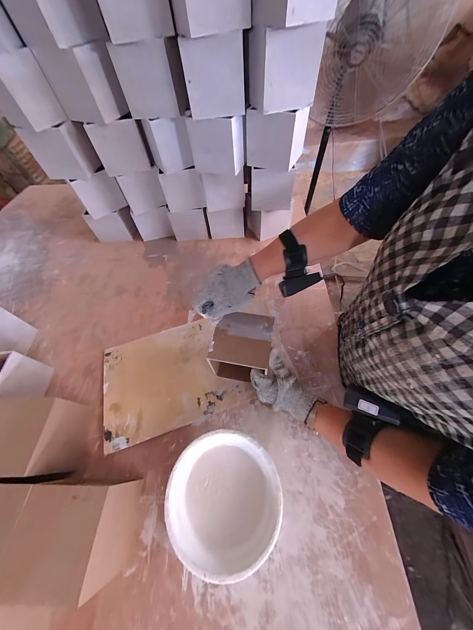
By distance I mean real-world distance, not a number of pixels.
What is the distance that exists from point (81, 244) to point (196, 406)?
70.8 centimetres

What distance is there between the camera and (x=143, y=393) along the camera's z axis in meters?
0.46

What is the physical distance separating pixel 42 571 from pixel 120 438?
0.577ft

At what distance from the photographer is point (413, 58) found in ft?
4.96

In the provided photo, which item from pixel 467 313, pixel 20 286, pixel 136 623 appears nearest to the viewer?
pixel 467 313

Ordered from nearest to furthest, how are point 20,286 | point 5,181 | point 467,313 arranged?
point 467,313 < point 20,286 < point 5,181

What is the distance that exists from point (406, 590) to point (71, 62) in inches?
41.02

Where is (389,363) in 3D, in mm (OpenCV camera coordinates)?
(160, 51, 227)

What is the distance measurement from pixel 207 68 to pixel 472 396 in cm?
60.8

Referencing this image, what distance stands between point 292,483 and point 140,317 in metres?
0.50

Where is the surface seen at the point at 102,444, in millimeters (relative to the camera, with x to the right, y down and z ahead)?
(-260, 251, 422)

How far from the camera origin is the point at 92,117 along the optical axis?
1.669 ft

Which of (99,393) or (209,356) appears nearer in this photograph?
(209,356)

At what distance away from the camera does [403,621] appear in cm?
29.1

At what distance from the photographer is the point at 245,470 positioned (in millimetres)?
381

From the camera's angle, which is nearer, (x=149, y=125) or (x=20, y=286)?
(x=149, y=125)

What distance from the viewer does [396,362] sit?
0.22 m

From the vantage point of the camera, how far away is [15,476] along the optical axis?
1.023 feet

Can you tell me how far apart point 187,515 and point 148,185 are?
76.1 cm

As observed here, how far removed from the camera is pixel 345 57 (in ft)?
2.67

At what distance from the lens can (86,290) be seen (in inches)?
25.57

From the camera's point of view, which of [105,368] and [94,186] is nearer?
[105,368]

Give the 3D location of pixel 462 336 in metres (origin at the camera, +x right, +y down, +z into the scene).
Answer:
(0.164, 0.016, 0.157)
